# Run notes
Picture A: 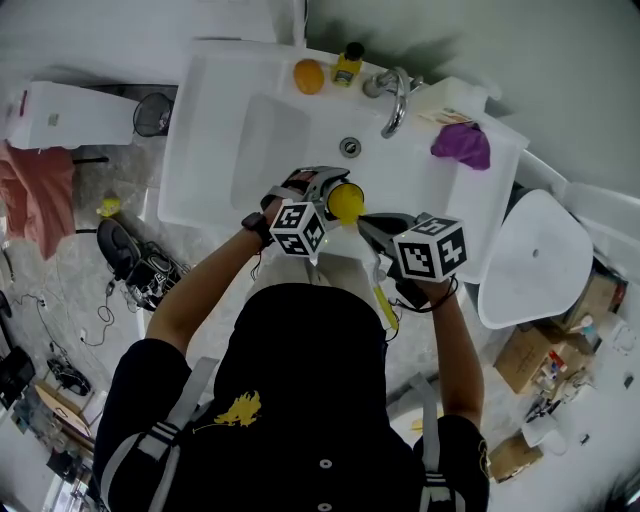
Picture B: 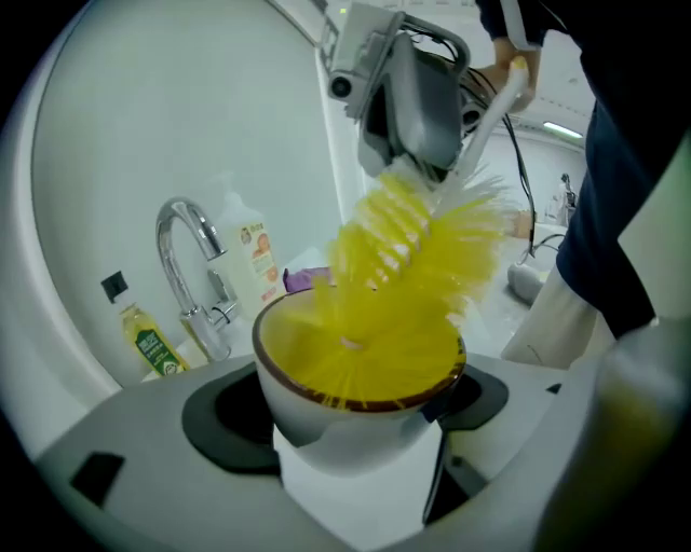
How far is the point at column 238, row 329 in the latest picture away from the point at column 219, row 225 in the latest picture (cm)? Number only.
21.6
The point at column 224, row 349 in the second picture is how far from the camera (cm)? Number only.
23.8
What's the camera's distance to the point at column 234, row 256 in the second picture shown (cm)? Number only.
26.5
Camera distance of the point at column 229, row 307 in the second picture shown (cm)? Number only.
26.7
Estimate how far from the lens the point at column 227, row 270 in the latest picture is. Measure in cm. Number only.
27.7
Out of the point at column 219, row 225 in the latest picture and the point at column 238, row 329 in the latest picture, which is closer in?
point at column 219, row 225 in the latest picture
